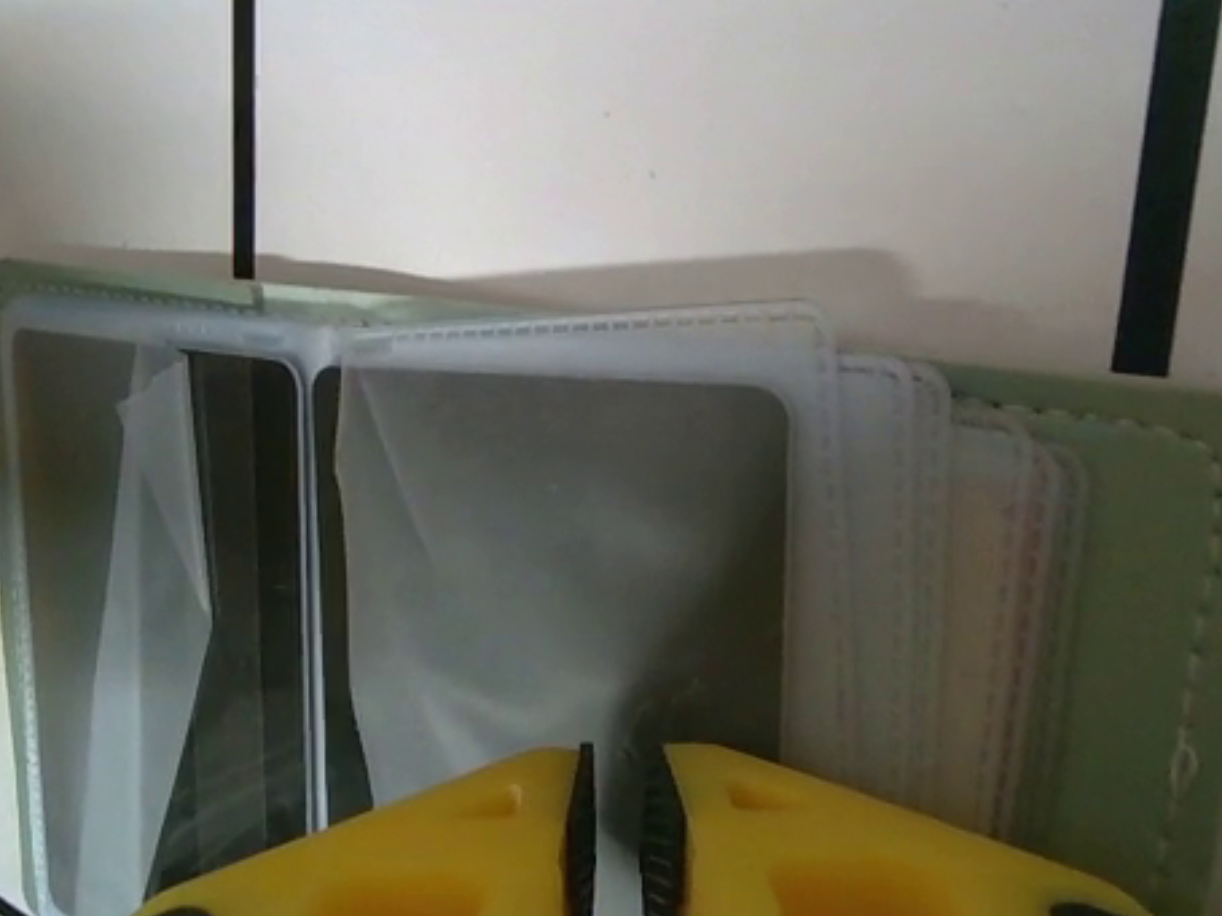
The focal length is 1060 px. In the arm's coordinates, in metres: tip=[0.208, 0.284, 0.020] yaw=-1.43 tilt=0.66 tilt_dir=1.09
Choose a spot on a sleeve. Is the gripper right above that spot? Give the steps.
Sleeve: pixel (554, 560)
Where the gripper would land: (667, 771)
Offset right in the picture ≈ -0.012 m
Offset up in the picture ≈ 0.019 m
Picture right, in the arm's axes = (cos(yaw), sin(yaw)) = (cos(-1.43), sin(-1.43)) = (0.140, -0.990)
Picture up, in the arm's axes = (-sin(yaw), cos(yaw)) = (0.990, 0.140)
Move = offset right · picture right + offset up · picture up = -0.012 · (0.140, -0.990) + 0.019 · (0.990, 0.140) = (0.017, 0.015) m
Goal = tip + move = (0.208, 0.284) + (0.017, 0.015) = (0.225, 0.299) m
Distance to move = √(0.017² + 0.015²) = 0.023 m
Lined up (within 0.02 m)? 0.023 ≥ 0.02, so no
